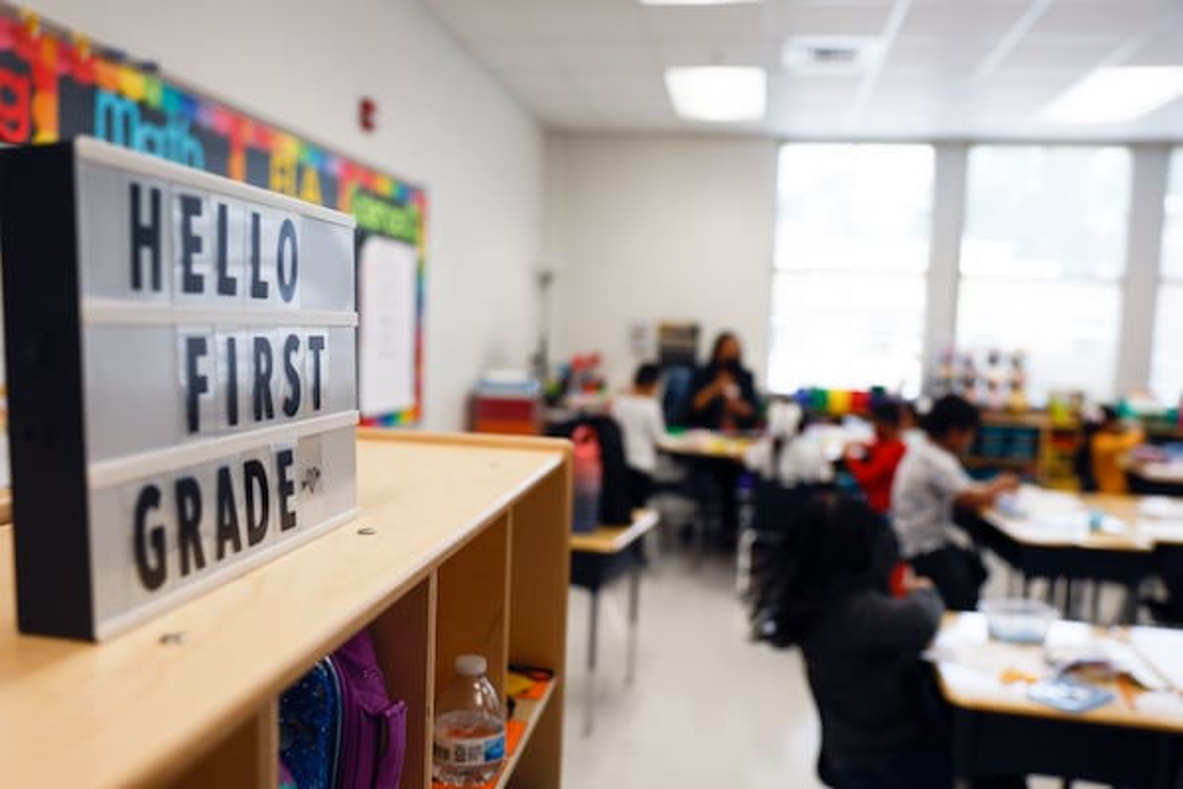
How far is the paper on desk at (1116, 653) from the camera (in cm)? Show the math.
Opposite edges: (1044, 654), (1167, 683)
True span ≈ 32.4 cm
Apparent span = √((1167 - 1044)² + (683 - 654)²) = 126 px
Focal length ≈ 870 px
Depth = focal length · true span / apparent span = 870 · 32.4 / 126 = 223.7 cm
